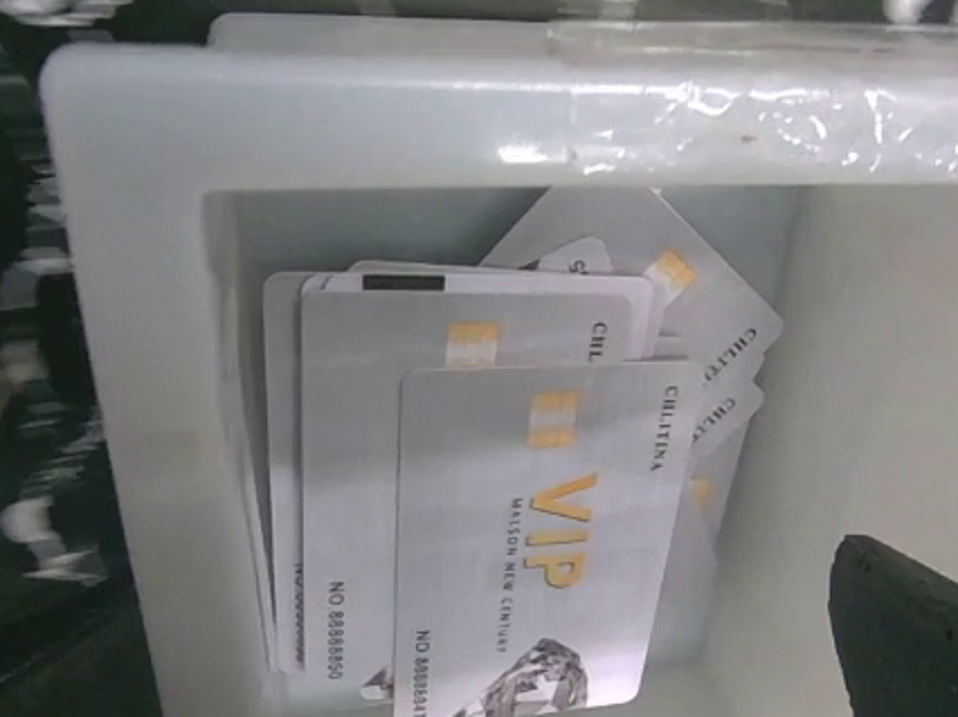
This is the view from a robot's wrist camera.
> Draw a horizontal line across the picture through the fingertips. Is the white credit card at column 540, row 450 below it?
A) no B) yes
A
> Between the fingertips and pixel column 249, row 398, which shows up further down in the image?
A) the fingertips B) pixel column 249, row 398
A
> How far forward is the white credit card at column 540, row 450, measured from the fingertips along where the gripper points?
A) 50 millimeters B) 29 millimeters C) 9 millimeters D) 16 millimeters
B
